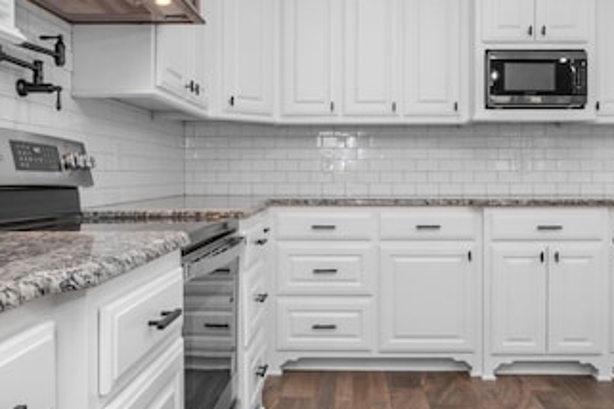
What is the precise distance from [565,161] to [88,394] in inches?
142

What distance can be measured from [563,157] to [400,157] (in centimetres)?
100

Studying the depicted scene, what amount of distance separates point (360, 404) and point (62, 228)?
1.73 meters

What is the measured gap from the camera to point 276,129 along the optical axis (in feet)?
13.6

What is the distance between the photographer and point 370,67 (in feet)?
12.5

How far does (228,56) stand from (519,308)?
2.03 m

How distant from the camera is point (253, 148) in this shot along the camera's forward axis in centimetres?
414

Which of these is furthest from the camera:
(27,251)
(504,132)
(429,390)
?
(504,132)

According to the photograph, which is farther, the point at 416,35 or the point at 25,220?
the point at 416,35

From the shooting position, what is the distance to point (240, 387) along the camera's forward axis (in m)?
2.40

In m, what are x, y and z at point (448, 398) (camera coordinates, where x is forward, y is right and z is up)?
(3.16, 0.67, -0.91)

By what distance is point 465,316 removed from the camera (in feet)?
11.6

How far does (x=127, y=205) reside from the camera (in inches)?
115

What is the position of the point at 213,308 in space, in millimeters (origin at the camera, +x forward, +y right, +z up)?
(2034, -278, -310)

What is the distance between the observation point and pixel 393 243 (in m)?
3.56

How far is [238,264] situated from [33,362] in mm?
1450

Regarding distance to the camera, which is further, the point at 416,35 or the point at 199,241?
the point at 416,35

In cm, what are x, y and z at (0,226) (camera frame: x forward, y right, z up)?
(177, -79, -6)

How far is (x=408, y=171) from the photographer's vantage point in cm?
413

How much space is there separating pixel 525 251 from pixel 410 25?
142 cm

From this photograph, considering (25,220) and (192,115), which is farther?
(192,115)

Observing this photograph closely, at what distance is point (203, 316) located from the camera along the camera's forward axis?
1923 millimetres

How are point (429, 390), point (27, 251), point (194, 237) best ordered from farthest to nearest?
1. point (429, 390)
2. point (194, 237)
3. point (27, 251)
